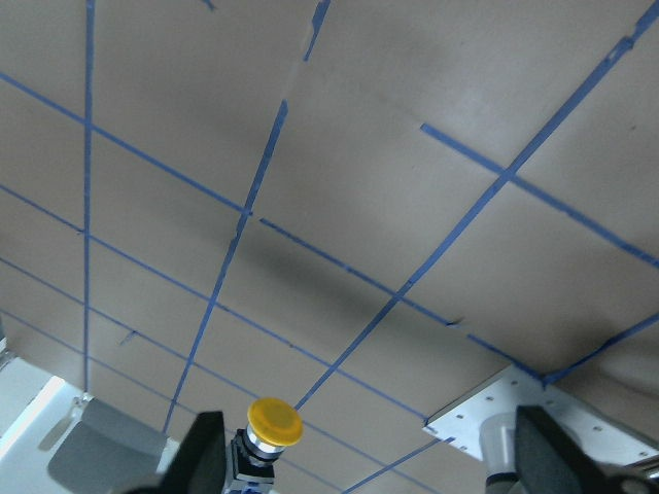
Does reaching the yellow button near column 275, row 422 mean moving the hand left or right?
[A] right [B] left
[B]
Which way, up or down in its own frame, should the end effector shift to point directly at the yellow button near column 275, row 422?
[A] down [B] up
[A]
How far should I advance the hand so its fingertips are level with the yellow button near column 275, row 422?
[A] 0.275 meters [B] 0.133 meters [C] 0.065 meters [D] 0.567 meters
[A]
